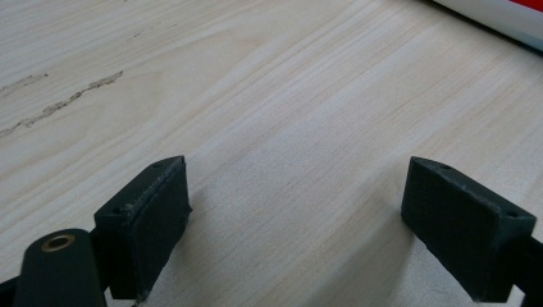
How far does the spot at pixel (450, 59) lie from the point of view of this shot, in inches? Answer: 5.6 inches
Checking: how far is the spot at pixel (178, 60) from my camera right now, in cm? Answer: 14.2 centimeters
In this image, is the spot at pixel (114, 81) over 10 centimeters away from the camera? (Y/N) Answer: Y
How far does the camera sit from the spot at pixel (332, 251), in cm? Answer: 9.9 centimeters
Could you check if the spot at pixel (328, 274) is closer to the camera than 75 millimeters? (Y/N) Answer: N
